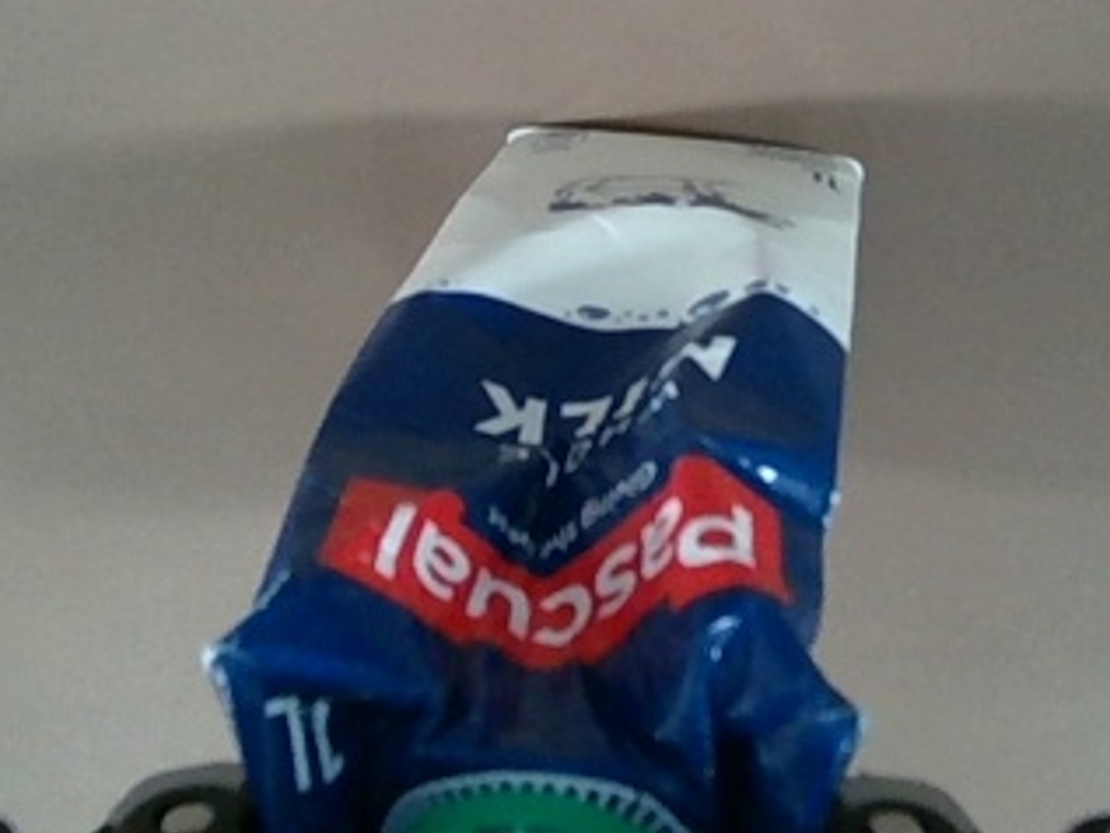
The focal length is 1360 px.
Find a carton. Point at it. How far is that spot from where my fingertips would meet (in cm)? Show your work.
Where the fingertips would meet: pixel (560, 715), depth ≈ 16.4 cm
Carton: pixel (586, 495), depth ≈ 13.0 cm
Ahead = object depth − fingertip depth = 13.0 − 16.4 = -3.4 cm
Right of the fingertips ≈ 0.5 cm
Down from the fingertips ≈ -3.4 cm
Straight-line distance = √(ahead² + right² + down²) = √((-3.4)² + 0.5² + (-3.4)²) = 4.8 cm
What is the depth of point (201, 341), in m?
0.311
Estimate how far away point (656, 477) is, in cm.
12.7
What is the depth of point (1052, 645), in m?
0.358
